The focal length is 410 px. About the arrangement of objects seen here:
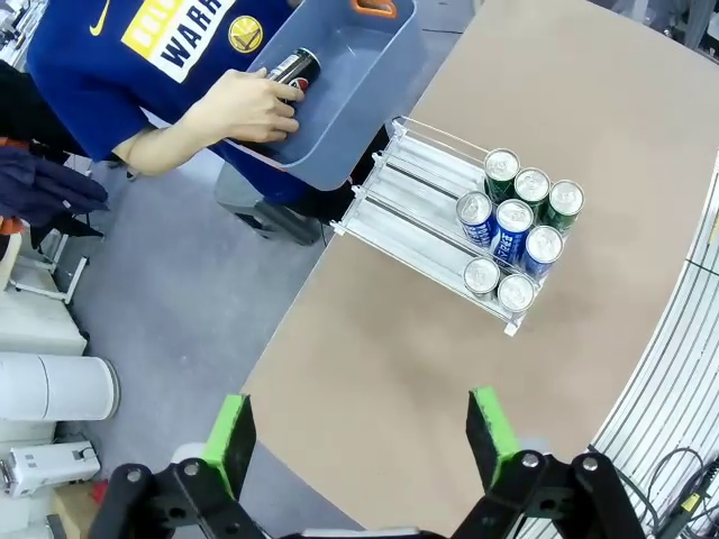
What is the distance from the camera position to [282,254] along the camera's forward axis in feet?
5.996

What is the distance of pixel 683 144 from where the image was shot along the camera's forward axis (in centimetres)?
56.8

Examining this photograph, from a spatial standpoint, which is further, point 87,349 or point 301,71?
point 87,349

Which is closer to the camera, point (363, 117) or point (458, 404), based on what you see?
point (363, 117)

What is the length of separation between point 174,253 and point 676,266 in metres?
2.175

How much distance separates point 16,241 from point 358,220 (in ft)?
7.380

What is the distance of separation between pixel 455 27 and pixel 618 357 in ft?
6.092

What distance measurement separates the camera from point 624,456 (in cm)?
63.1

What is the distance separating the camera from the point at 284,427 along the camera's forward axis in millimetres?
739

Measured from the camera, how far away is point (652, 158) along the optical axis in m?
0.589

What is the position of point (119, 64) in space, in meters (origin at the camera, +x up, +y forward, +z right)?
(0.283, 0.428, -0.329)

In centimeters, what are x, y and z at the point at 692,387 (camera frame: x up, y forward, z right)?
(-23.6, 60.6, 67.9)

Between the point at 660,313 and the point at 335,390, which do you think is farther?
the point at 335,390

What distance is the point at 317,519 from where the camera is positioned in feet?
5.000

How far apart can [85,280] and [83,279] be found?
0.039 metres

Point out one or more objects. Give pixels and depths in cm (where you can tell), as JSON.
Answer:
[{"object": "bin", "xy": [337, 101]}, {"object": "desk", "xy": [372, 371], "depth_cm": 70.3}, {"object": "black can", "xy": [296, 69], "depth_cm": 52.3}, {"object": "lanes", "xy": [416, 180], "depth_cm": 73.0}]

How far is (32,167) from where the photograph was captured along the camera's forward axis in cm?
153.3

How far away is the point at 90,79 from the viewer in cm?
42.5
